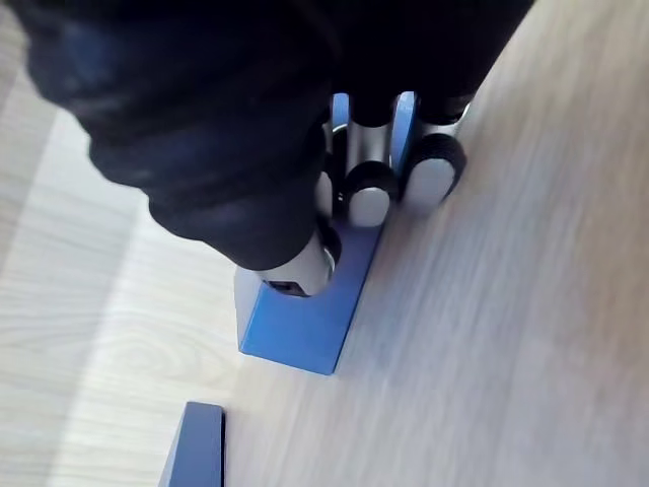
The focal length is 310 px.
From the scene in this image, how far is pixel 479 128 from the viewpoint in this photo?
0.379 feet

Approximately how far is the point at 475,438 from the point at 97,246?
38.5cm

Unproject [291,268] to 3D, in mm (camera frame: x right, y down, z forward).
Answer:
(-7, 4, 87)

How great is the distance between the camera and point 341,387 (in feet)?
0.50

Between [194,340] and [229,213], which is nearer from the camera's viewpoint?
[229,213]

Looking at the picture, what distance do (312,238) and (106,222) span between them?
0.34m

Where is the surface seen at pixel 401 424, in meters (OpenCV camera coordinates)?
(0.031, 0.062, 0.111)

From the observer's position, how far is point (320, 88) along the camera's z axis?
55 mm

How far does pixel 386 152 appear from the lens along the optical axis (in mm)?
112

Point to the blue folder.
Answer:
[299, 330]

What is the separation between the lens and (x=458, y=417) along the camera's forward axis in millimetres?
91

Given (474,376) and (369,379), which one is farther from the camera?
(369,379)

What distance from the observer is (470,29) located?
60 mm

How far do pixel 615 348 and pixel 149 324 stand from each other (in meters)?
0.39

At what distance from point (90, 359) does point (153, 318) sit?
7.9cm

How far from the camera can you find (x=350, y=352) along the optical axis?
0.15 m

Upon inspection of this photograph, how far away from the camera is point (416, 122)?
104 mm
